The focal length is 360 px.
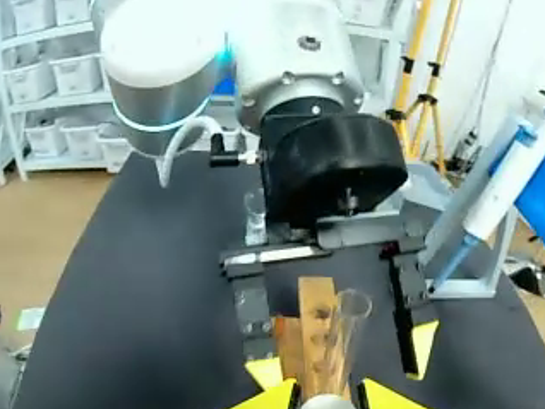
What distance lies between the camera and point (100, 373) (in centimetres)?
34.3

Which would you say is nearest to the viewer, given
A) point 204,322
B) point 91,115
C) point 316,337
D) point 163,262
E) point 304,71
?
point 304,71

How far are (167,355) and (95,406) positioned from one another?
106 mm

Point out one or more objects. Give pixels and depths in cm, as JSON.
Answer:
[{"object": "tube", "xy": [347, 332], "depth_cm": 19.5}]

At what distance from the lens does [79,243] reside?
20.27 inches

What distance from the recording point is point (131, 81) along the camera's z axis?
0.842 feet

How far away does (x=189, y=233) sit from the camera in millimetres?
546

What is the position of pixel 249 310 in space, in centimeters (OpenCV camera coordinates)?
(-1.5, 6.2, 20.8)

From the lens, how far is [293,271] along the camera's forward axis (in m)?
0.490

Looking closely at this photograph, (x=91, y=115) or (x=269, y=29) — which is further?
(x=91, y=115)

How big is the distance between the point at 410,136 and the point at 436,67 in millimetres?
611

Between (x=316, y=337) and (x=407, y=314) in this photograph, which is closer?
(x=407, y=314)

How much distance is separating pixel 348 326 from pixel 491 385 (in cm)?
29.3

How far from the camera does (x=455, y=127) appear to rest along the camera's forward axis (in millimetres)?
2413

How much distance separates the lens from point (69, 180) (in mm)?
2088

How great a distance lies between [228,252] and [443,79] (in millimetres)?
2499

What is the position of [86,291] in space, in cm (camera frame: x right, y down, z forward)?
(-25.9, 10.9, 44.0)

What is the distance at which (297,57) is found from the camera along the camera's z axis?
22.7 cm
